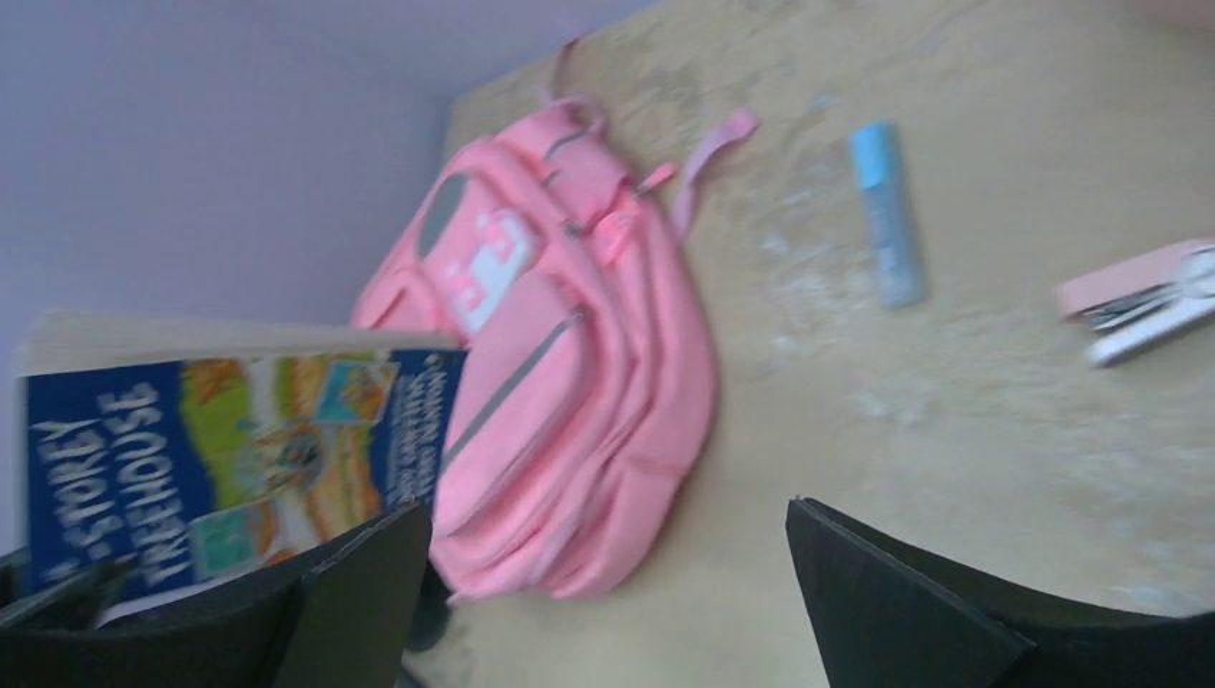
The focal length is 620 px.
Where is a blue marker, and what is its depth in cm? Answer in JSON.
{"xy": [874, 139], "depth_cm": 37.6}
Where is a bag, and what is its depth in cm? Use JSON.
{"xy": [533, 265], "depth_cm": 53.9}
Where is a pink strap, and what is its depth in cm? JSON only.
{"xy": [740, 125], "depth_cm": 47.0}
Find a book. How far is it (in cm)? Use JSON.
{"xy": [225, 436], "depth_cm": 29.6}
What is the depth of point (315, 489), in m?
0.331
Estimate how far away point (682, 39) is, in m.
0.534
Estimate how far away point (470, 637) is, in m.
0.626
